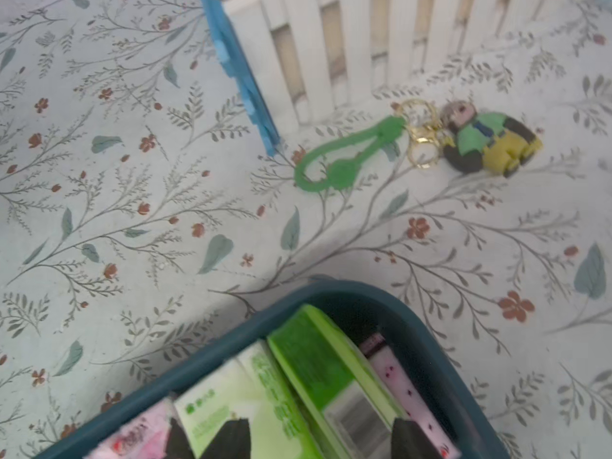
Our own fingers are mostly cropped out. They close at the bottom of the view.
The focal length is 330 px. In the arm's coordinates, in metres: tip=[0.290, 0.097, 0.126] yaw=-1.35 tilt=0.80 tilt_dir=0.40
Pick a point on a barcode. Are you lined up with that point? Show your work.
Barcode: pixel (363, 428)
Spot straight below the gripper: (336, 424)
Gap right in the picture ≈ 0.011 m
Gap up in the picture ≈ -0.001 m
Picture right, in the arm's axes = (cos(yaw), sin(yaw)) = (cos(-1.35), sin(-1.35)) = (0.219, -0.976)
Picture up, in the arm's axes = (-sin(yaw), cos(yaw)) = (0.976, 0.219)
Move = gap right × picture right + gap up × picture up = 0.011 × (0.219, -0.976) + (-0.001) × (0.976, 0.219) = (0.001, -0.011) m
Target = tip + move = (0.290, 0.097) + (0.001, -0.011) = (0.291, 0.086) m
Distance to move = √(0.001² + (-0.011)²) = 0.011 m
Lined up (within 0.02 m)? 0.011 < 0.02, so yes
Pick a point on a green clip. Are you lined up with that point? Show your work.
Green clip: pixel (341, 164)
Spot straight below the gripper: (336, 424)
Gap right in the picture ≈ -0.005 m
Gap up in the picture ≈ 0.157 m
Picture right, in the arm's axes = (cos(yaw), sin(yaw)) = (cos(-1.35), sin(-1.35)) = (0.219, -0.976)
Picture up, in the arm's axes = (-sin(yaw), cos(yaw)) = (0.976, 0.219)
Move = gap right × picture right + gap up × picture up = -0.005 × (0.219, -0.976) + 0.157 × (0.976, 0.219) = (0.152, 0.039) m
Target = tip + move = (0.290, 0.097) + (0.152, 0.039) = (0.442, 0.136) m
Distance to move = √(0.152² + 0.039²) = 0.157 m
Lined up (within 0.02 m)? 0.157 ≥ 0.02, so no
